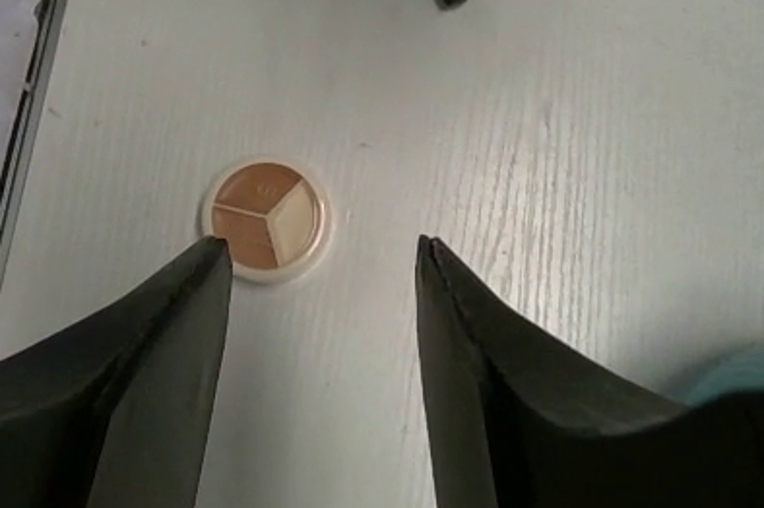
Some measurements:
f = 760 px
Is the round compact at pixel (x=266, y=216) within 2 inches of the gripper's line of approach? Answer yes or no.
No.
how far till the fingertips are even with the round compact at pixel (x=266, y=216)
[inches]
3.5
